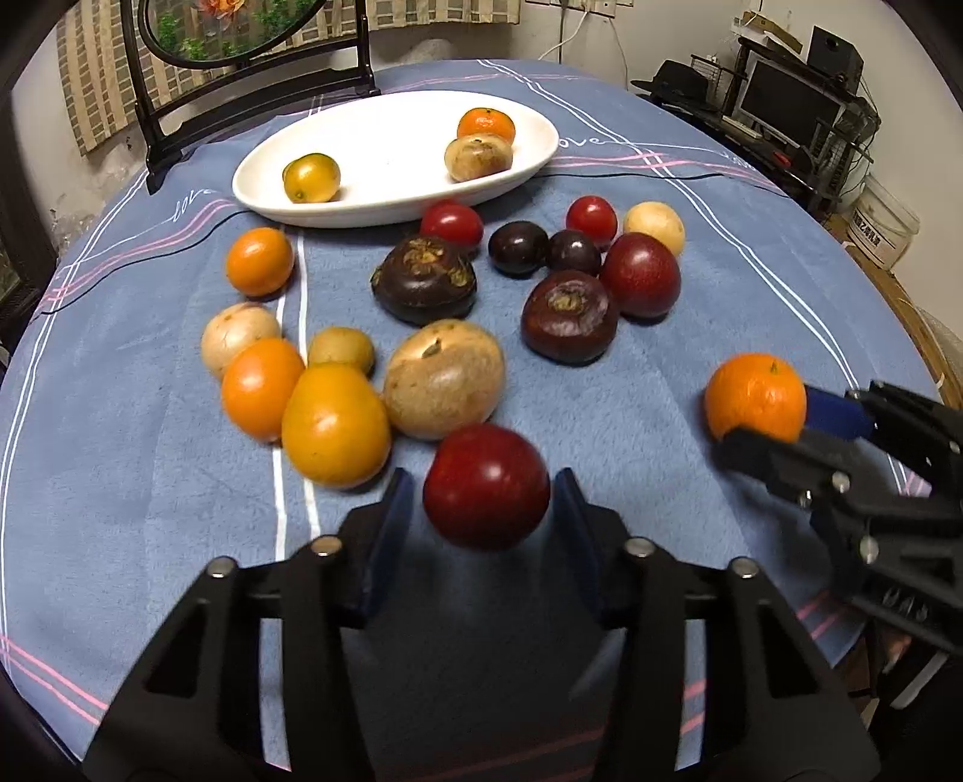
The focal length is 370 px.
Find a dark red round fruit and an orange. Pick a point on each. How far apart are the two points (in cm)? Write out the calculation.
Dark red round fruit: pixel (486, 492), depth: about 9.1 cm
Orange: pixel (757, 392), depth: about 10.3 cm
Gap in the image plane: about 9.8 cm
Depth gap = 10.3 - 9.1 = 1.2 cm
Straight-line distance = sqrt(gap in the image plane^2 + depth gap^2) = sqrt(9.8^2 + 1.2^2) = 9.9 cm
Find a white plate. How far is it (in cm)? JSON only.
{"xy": [386, 142], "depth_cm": 27.5}
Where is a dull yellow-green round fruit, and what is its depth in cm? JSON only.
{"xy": [339, 343], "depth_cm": 13.3}
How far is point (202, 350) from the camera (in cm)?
13.2
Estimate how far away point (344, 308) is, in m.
0.172
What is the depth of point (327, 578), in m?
0.066
